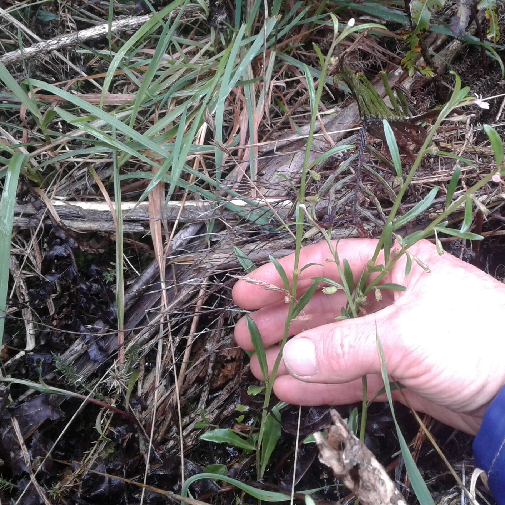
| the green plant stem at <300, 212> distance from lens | 10.4 in |
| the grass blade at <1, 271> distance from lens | 11.6 in |
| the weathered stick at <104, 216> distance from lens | 13.6 in |
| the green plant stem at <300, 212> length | 8.5 in |
